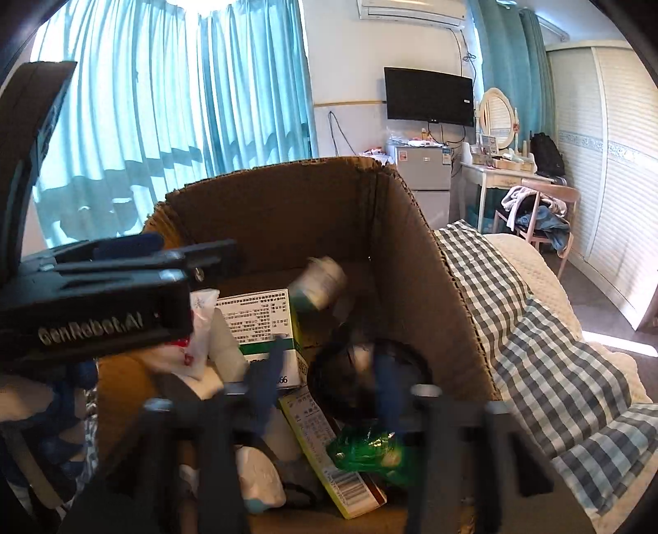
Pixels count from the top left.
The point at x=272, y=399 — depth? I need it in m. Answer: 0.08 metres.
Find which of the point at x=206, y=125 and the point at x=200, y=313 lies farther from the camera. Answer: The point at x=206, y=125.
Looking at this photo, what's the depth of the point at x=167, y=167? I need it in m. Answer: 1.33 metres.
